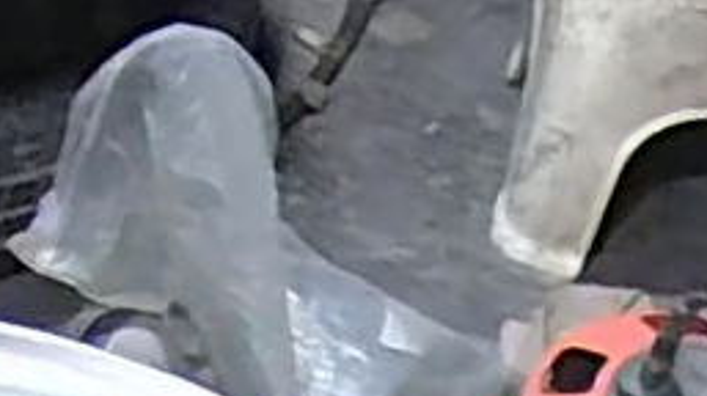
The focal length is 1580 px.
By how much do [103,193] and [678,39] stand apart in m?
0.358

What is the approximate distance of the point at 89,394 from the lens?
17.58 inches

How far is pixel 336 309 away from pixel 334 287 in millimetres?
22

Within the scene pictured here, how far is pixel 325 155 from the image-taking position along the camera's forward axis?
1125 millimetres

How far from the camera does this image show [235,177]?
2.670 ft

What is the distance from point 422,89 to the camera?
119.5 cm

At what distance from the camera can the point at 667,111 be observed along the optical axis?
3.167 ft

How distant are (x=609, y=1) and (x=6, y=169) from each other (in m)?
0.372

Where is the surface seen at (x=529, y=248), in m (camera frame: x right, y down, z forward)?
(0.116, 0.034, 1.051)

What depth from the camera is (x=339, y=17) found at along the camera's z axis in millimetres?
1249

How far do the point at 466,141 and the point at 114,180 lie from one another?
1.315 feet

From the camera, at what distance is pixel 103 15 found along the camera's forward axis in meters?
1.000

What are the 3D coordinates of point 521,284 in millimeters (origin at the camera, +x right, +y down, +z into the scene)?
(110, 57, 1047)

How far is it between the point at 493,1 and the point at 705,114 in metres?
0.342

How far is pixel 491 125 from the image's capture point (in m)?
1.166

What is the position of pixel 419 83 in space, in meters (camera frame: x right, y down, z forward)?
(0.049, -0.086, 1.198)

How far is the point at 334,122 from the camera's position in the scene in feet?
3.774

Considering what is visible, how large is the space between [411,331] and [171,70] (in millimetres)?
199
